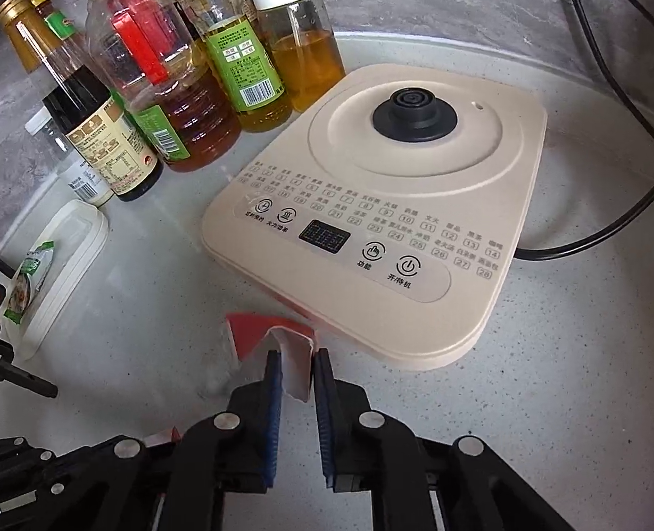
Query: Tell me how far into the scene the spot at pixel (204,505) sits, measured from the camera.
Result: About 4.7cm
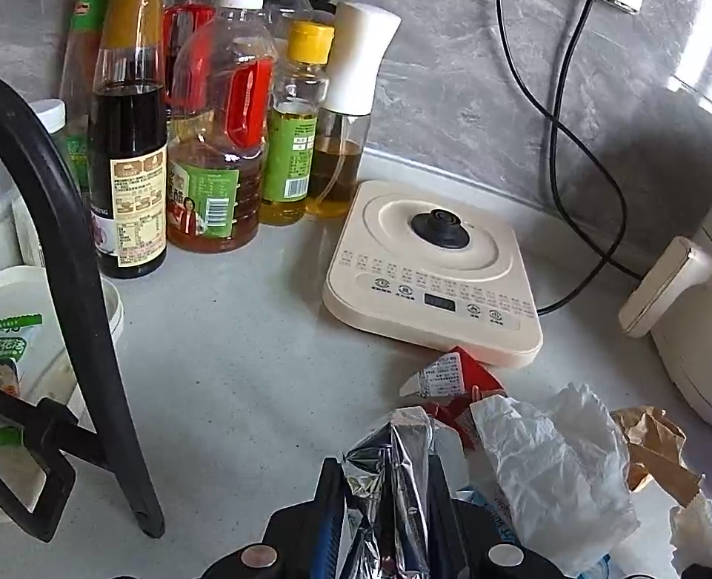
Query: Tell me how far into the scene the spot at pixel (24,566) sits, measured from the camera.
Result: About 14.8cm
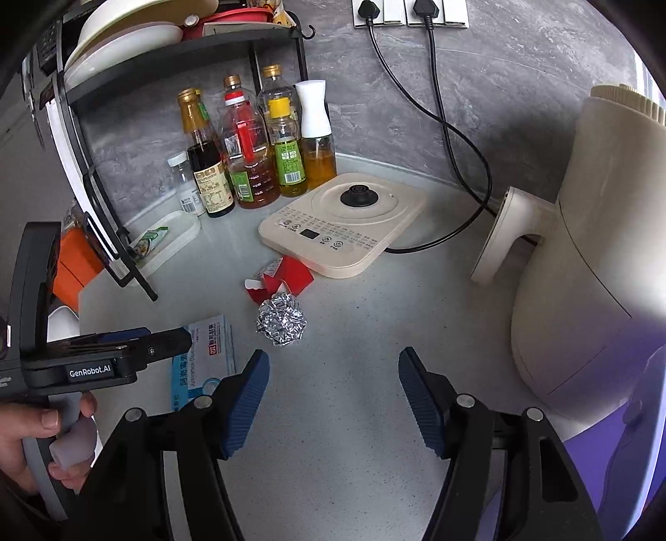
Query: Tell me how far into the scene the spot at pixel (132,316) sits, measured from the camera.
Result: About 28.9cm
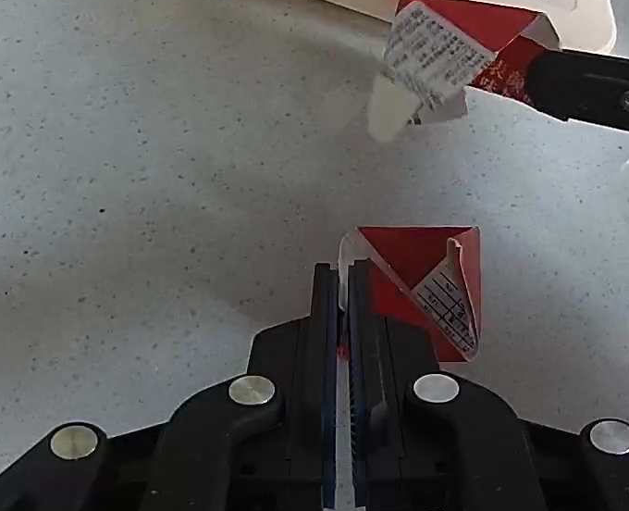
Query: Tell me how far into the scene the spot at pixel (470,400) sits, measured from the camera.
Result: About 7.9cm
